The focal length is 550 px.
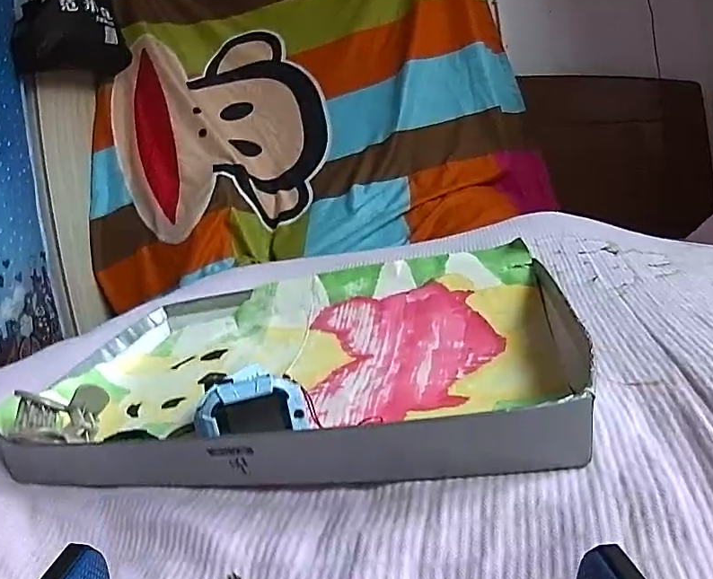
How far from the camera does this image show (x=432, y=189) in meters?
1.47

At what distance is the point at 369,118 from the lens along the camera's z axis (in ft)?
5.18

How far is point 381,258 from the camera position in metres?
0.62

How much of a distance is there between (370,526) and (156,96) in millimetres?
1631

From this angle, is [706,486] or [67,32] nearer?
[706,486]

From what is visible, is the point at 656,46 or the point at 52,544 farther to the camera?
the point at 656,46

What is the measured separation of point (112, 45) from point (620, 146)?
1520 mm

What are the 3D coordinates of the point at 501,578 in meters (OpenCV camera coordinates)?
(0.053, 0.101, 0.172)

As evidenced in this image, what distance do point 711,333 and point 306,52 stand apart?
1616 mm

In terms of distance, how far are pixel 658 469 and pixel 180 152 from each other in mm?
1550

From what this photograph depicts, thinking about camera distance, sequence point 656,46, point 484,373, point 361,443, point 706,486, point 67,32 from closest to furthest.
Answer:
1. point 706,486
2. point 361,443
3. point 484,373
4. point 67,32
5. point 656,46

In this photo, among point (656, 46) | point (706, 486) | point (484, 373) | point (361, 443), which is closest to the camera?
point (706, 486)

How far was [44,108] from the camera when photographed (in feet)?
4.38

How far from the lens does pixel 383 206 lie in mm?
1450

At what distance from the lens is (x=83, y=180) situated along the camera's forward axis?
1501 mm

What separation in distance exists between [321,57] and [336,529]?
1.66m

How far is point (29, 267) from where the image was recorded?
120.1cm

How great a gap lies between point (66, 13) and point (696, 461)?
159.1 centimetres

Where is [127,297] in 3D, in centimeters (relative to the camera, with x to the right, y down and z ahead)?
(-66.5, 0.6, 152.1)

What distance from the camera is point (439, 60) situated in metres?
1.53

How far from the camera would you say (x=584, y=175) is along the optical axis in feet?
5.19

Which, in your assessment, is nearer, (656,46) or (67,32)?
(67,32)

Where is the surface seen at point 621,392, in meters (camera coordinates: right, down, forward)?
(0.138, 0.049, 0.259)
